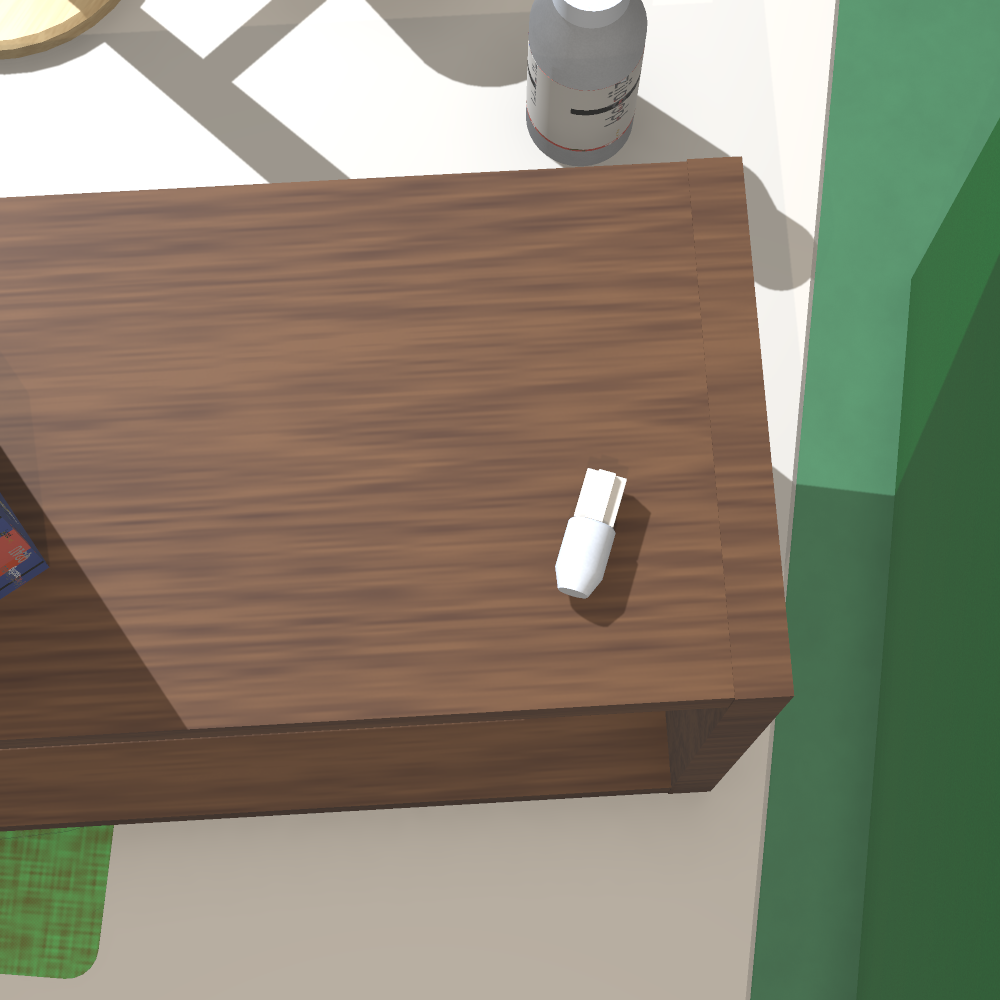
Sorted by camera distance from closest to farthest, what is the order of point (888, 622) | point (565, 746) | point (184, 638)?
point (184, 638)
point (565, 746)
point (888, 622)

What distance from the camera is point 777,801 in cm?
158.9

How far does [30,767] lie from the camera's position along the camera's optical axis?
0.772 meters

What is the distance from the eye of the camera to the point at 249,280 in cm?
59.9

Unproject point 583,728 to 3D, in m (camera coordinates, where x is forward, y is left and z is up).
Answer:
(0.776, -0.032, -0.088)

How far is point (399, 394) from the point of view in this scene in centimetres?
59.0

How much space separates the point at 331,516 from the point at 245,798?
223 millimetres

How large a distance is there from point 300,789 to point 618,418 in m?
0.252

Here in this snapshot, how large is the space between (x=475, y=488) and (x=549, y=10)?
25.8cm

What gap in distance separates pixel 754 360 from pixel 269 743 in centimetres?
27.9

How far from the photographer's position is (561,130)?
2.707 ft

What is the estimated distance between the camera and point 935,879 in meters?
1.312

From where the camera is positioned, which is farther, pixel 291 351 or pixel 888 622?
pixel 888 622

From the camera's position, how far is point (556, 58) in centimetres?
77.3

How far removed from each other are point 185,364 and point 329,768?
0.231m

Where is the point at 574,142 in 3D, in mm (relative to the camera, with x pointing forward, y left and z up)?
(832, -31, 148)

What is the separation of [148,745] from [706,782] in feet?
0.701

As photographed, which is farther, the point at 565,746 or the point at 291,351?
the point at 565,746

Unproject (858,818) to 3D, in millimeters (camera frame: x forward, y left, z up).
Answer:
(1586, -282, -251)

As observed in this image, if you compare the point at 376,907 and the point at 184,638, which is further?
the point at 376,907

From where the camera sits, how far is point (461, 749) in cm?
77.4

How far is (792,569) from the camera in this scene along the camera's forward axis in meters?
1.637

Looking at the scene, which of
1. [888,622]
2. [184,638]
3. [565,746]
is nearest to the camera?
[184,638]
